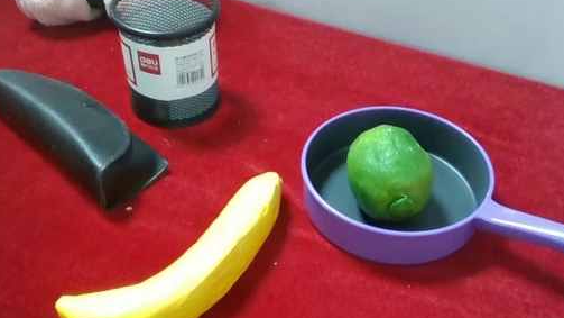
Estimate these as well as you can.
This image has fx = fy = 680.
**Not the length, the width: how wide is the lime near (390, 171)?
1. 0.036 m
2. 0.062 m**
2.

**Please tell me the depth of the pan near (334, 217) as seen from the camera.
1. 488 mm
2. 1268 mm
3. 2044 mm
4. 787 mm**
1.

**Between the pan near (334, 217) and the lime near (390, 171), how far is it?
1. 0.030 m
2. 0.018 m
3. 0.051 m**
3.

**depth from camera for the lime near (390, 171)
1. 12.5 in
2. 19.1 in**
2.

